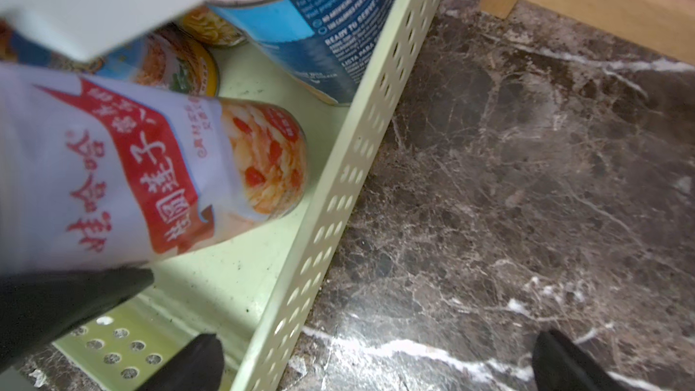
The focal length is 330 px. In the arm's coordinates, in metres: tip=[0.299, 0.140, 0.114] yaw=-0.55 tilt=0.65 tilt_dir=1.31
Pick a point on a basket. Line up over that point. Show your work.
Basket: pixel (239, 290)
Going straight down, the gripper lands at: (411, 285)
Offset right in the picture ≈ -0.114 m
Offset up in the picture ≈ -0.008 m
Picture right, in the arm's axes = (cos(yaw), sin(yaw)) = (cos(-0.55), sin(-0.55)) = (0.853, -0.523)
Picture up, in the arm's axes = (-sin(yaw), cos(yaw)) = (0.523, 0.853)
Move = offset right × picture right + offset up × picture up = -0.114 × (0.853, -0.523) + (-0.008) × (0.523, 0.853) = (-0.101, 0.053) m
Target = tip + move = (0.299, 0.140) + (-0.101, 0.053) = (0.198, 0.193) m
Length of the move = √((-0.101)² + 0.053²) = 0.114 m
Lined up before the move (within 0.02 m)? 0.114 ≥ 0.02, so no
